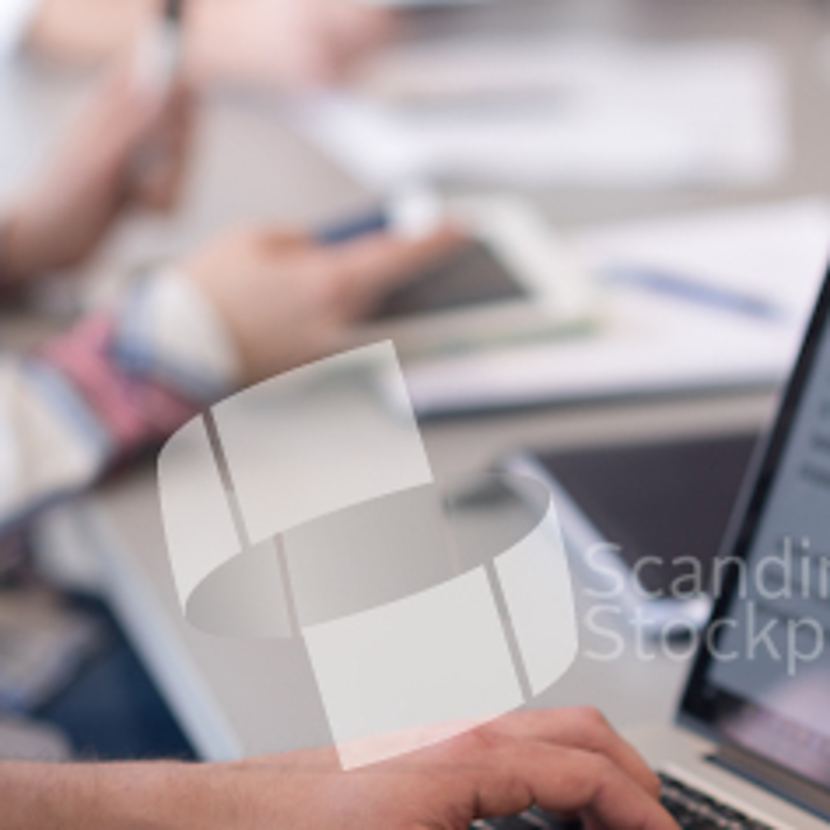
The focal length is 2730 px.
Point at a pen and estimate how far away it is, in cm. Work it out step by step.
Location: (695, 292)
Edges: (607, 271), (782, 313)
Apparent size = sqrt((782 - 607)^2 + (313 - 271)^2) = 180 px
Real size: about 9.7 cm
Depth = focal length * real size / apparent size = 2730 * 9.7 / 180 = 147.1 cm
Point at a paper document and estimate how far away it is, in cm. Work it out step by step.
Location: (562, 113)
Edges: (299, 117), (782, 110)
Apparent size = sqrt((782 - 299)^2 + (117 - 110)^2) = 483 px
Real size: about 31.3 cm
Depth = focal length * real size / apparent size = 2730 * 31.3 / 483 = 176.9 cm
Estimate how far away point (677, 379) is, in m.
1.335
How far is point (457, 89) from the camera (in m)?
1.814
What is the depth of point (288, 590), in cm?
100.8
